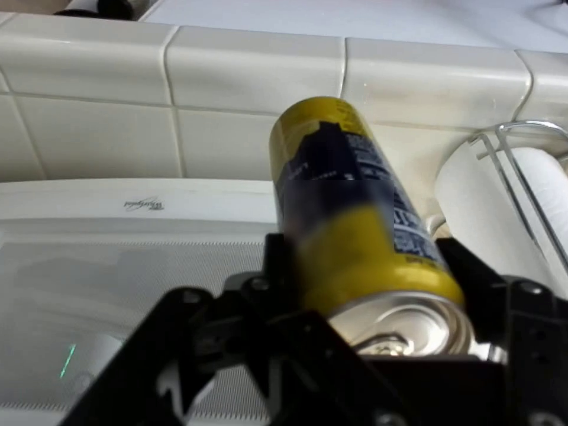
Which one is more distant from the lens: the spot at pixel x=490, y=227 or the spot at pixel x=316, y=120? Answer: The spot at pixel x=490, y=227.
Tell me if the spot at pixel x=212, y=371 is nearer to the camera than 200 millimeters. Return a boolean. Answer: True
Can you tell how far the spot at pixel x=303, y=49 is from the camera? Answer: 367 millimeters.
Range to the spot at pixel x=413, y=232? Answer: 139 millimeters.
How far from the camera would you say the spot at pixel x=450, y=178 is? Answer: 397 millimeters.
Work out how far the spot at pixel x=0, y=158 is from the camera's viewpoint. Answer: 460 millimeters.
